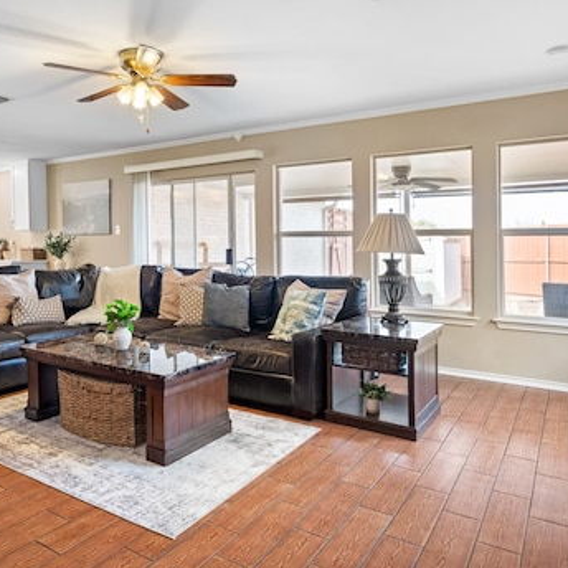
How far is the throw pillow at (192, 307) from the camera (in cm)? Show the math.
Edges: (192, 284), (189, 325)
Actual span ≈ 37.1 cm
Apparent span = √((192 − 189)² + (325 − 284)²) = 41 px
Focal length ≈ 520 px
Depth = focal length × actual span / apparent span = 520 × 37.1 / 41 = 470.5 cm
